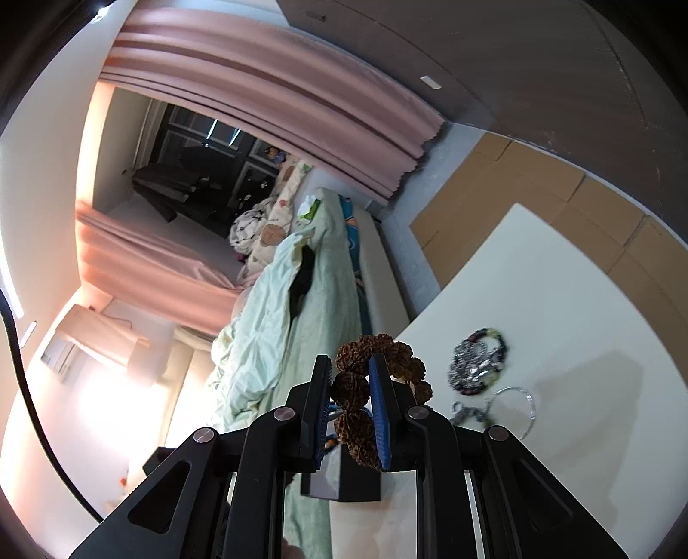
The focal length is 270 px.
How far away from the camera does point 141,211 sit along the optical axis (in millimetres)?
1908

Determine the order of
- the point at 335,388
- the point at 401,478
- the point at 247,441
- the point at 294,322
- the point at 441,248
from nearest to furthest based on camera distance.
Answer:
the point at 247,441 < the point at 335,388 < the point at 401,478 < the point at 294,322 < the point at 441,248

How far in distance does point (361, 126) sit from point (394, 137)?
199mm

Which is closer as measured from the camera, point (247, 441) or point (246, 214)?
point (247, 441)

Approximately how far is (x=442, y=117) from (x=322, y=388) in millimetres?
1719

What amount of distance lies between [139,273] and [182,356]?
914mm

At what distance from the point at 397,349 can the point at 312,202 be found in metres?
1.28

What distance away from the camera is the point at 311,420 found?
78mm

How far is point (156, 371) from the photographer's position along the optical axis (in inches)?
75.84

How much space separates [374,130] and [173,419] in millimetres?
2634

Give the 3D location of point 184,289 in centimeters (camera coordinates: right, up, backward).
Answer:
(-143.0, 6.3, -200.8)

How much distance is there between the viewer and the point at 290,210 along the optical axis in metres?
1.72

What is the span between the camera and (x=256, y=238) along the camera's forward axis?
1985 millimetres

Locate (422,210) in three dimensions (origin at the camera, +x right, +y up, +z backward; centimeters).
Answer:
(39.2, 45.2, -130.1)

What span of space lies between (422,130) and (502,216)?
0.88m

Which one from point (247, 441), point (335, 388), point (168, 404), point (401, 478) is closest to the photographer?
point (247, 441)

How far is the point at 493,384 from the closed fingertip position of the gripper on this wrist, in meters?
0.16

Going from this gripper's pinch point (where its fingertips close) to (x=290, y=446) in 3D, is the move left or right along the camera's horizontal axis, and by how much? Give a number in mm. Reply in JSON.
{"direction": "left", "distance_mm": 19}

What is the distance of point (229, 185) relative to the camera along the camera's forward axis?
2409 millimetres

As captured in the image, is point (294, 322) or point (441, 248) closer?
point (294, 322)

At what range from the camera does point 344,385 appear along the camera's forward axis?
0.12m

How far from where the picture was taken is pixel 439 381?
10.42 inches

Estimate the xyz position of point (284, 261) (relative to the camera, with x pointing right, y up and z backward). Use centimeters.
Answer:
(-21.9, 12.1, -90.5)

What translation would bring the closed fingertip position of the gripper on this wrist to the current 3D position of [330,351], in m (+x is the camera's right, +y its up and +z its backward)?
(-0.039, -0.086, -0.456)

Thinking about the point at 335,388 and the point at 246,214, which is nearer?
the point at 335,388

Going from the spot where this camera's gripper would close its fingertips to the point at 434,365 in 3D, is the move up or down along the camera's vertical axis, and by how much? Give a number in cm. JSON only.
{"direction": "down", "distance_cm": 4.1}

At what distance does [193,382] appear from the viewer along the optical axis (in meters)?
2.08
